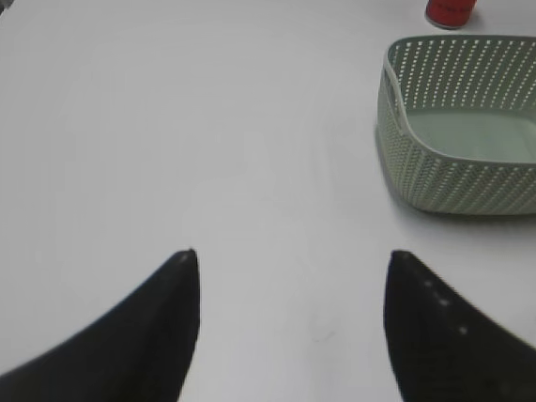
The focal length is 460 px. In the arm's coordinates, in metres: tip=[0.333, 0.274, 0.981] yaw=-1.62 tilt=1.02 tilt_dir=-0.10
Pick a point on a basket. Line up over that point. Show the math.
Basket: pixel (479, 139)
Going straight down, the gripper lands: below the picture
Error right in the picture ≈ 0.209 m
Error up in the picture ≈ 0.260 m
Picture right, in the arm's axes = (cos(yaw), sin(yaw)) = (cos(-1.62), sin(-1.62)) = (-0.049, -0.999)
Picture up, in the arm's axes = (-sin(yaw), cos(yaw)) = (0.999, -0.049)
Move = error right · picture right + error up · picture up = 0.209 · (-0.049, -0.999) + 0.260 · (0.999, -0.049) = (0.249, -0.222) m
New position = tip + move = (0.333, 0.274) + (0.249, -0.222) = (0.582, 0.052) m
Length of the move = √(0.249² + (-0.222)²) = 0.334 m
Already lined up (within 0.02 m)? 0.334 ≥ 0.02, so no
